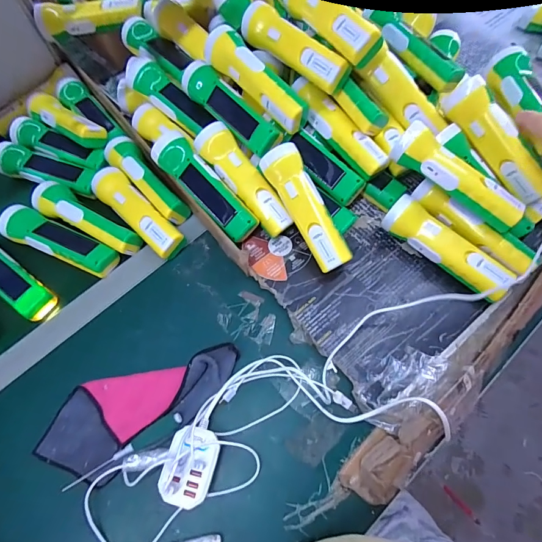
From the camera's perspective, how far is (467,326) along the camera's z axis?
0.430 meters

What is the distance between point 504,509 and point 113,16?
1.421 metres

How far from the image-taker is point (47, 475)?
395 millimetres

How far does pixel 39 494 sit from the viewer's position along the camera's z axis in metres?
0.388

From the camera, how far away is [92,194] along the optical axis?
53.2 cm

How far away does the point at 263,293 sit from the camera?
1.526 feet

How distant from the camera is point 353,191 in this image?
18.19 inches

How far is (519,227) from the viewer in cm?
43.9

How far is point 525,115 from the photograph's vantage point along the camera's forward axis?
1.355 feet

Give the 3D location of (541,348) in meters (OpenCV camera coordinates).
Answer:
(0.762, 0.219, 0.993)

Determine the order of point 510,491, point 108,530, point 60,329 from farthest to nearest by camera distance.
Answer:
point 510,491, point 60,329, point 108,530

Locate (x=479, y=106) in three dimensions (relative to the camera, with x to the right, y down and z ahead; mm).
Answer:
(255, -201, 431)

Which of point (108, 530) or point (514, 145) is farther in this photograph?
point (514, 145)

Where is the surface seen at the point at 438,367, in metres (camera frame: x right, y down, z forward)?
(0.193, 0.111, 0.407)

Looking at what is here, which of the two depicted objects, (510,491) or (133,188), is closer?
(133,188)

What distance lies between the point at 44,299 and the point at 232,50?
40.9 cm

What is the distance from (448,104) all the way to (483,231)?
0.169 m

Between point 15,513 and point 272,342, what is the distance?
0.335 meters

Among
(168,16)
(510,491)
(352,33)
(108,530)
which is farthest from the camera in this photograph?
(510,491)

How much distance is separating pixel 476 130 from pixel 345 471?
0.434 metres

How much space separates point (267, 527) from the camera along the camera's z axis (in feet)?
1.214

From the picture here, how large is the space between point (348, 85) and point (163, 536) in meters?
0.569

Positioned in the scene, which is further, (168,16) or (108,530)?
(168,16)
